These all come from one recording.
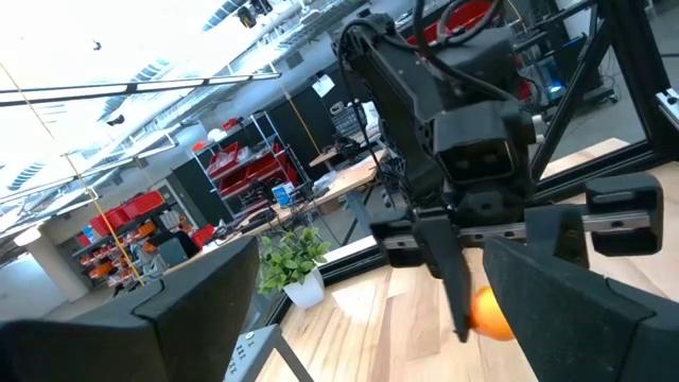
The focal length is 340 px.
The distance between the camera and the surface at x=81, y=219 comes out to 4.41 meters.
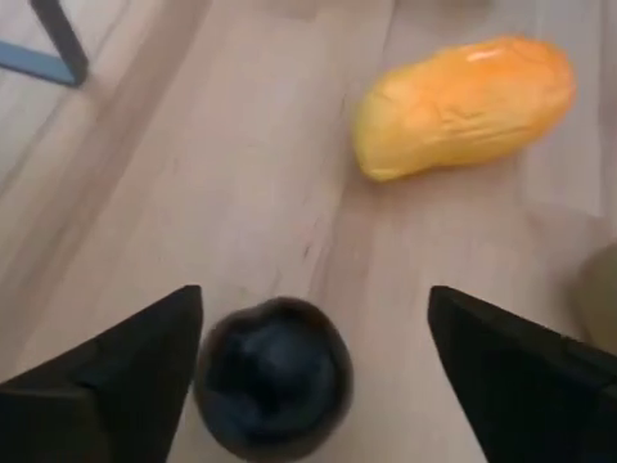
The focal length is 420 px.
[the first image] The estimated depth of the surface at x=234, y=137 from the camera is 4.93 meters.
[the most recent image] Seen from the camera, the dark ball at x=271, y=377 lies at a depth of 0.13 meters.
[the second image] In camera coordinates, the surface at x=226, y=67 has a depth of 0.24 meters.
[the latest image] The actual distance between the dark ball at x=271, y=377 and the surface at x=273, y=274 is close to 0.07 meters.
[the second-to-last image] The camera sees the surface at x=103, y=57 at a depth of 3.48 meters.
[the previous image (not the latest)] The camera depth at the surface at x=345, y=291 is 0.69 meters.
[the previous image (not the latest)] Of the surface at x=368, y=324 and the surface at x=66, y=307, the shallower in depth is the surface at x=368, y=324.
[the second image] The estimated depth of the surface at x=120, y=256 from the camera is 0.19 meters.
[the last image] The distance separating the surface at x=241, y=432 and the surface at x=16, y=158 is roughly 0.18 meters.
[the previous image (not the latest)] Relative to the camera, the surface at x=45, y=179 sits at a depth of 4.23 meters.
